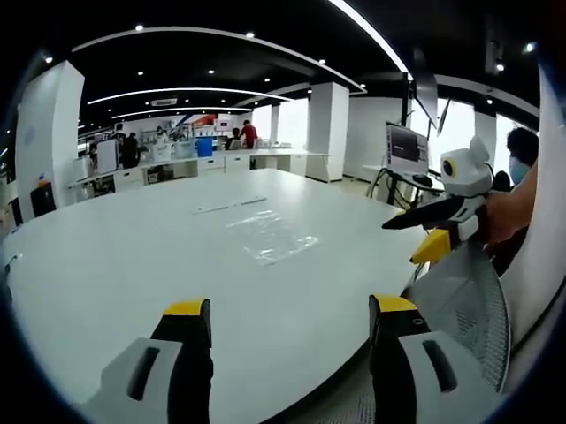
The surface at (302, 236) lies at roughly 48.3 cm from the camera.
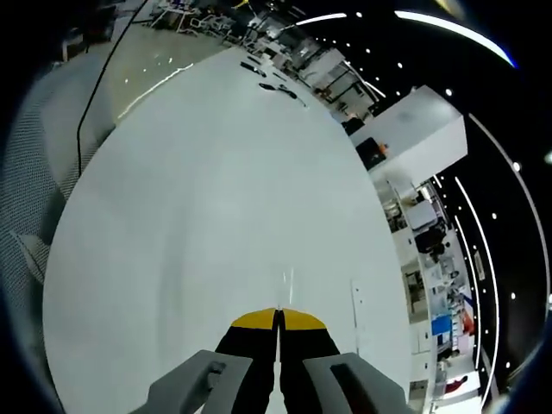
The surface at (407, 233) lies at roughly 202.4 cm from the camera.
